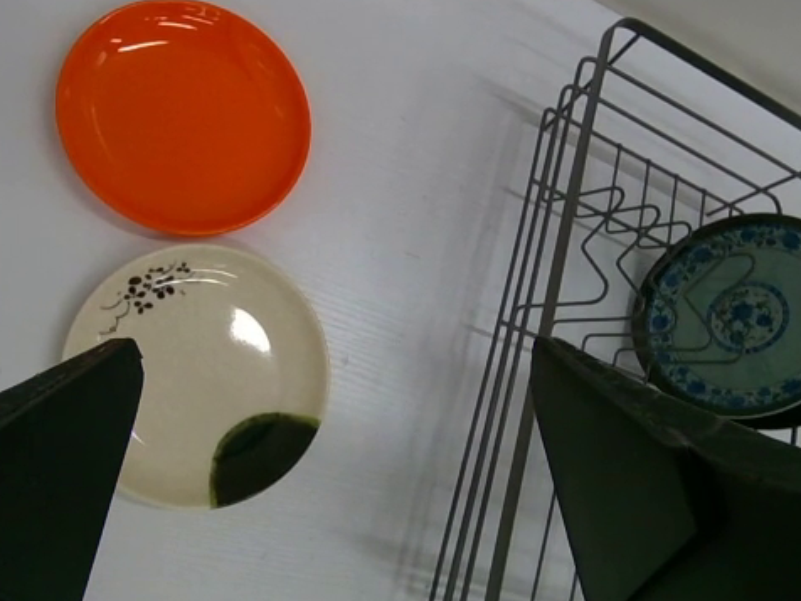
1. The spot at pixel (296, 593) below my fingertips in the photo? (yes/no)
Yes
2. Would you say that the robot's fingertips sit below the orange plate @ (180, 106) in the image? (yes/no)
Yes
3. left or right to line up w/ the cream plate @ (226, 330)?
Left
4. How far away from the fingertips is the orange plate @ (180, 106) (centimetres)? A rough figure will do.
31 centimetres
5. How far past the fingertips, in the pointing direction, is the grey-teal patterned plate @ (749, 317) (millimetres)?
184 millimetres
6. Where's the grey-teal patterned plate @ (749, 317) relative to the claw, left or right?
Right
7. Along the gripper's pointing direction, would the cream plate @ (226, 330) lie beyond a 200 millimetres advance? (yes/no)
No
